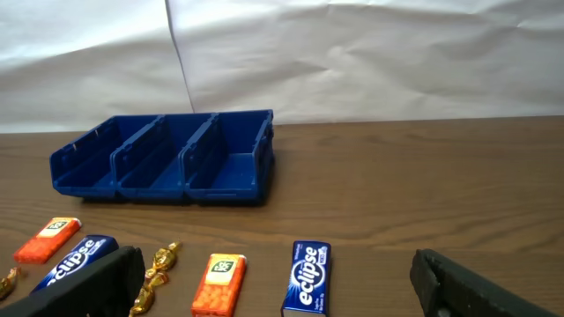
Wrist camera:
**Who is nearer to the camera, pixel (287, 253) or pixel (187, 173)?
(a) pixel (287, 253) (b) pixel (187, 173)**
a

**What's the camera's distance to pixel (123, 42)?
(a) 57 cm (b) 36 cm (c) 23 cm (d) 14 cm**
a

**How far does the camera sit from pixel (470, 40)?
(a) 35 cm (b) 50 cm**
b

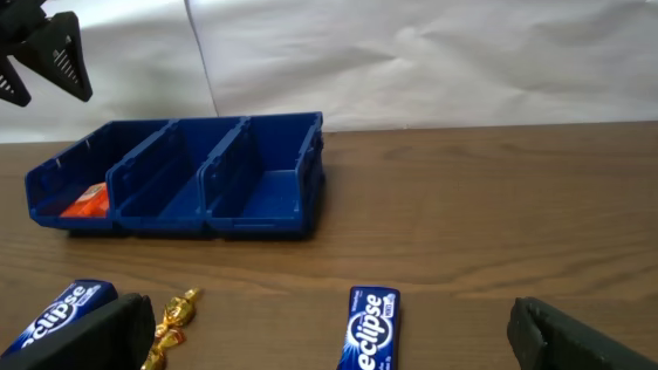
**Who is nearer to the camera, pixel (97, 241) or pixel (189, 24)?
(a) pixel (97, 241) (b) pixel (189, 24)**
a

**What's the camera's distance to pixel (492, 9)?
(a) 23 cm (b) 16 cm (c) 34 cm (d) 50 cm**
d

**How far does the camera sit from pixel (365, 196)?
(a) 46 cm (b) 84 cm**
a

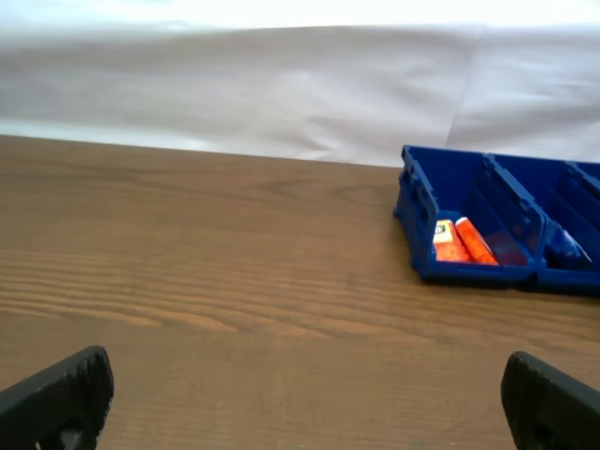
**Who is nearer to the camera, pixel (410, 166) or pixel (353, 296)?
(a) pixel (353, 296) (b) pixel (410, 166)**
a

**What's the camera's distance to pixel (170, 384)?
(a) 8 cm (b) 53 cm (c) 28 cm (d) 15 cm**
c

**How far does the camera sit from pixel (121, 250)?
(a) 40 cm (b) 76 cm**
a

